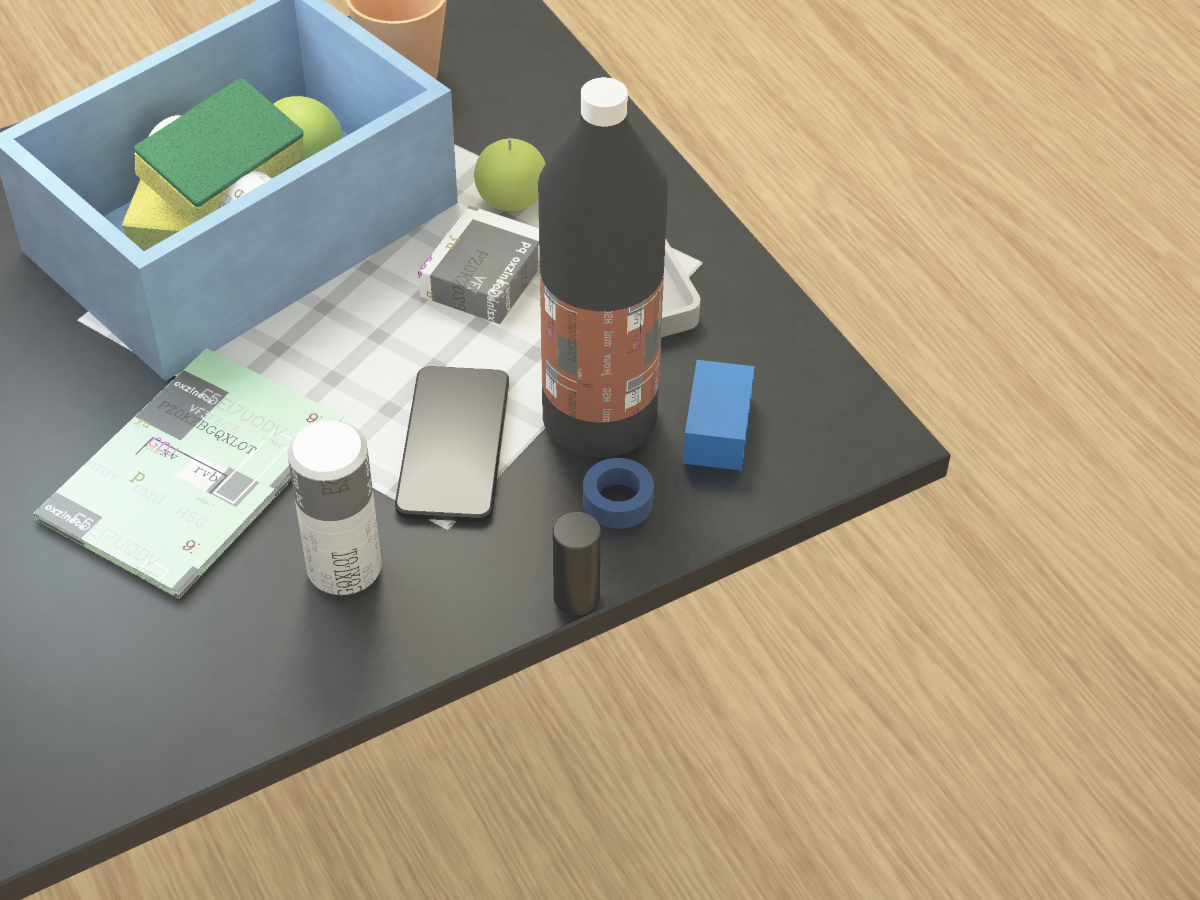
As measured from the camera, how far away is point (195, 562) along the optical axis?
1.399 meters

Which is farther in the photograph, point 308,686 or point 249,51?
point 249,51

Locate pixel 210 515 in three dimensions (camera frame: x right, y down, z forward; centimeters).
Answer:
(-28.2, 4.7, 142.7)

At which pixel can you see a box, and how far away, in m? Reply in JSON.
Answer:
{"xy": [482, 265], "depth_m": 1.572}

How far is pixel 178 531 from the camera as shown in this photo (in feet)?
4.650

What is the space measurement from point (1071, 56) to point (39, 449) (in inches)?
80.73

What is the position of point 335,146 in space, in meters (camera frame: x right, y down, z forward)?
(-0.205, -0.235, 1.527)

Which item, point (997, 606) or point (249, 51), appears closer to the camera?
point (249, 51)

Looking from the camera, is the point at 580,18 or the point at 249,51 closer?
the point at 249,51

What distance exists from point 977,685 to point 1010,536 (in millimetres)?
232

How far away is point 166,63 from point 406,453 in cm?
39.9

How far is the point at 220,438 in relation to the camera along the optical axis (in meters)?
1.476

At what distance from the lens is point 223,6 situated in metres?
3.124

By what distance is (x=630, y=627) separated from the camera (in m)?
2.339

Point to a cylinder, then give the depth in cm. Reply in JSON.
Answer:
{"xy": [576, 563], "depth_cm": 133.8}

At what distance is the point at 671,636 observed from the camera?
233.1 cm

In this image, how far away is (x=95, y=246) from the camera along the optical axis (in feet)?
4.857

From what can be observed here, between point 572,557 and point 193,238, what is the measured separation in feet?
1.261

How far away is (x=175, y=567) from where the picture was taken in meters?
1.396
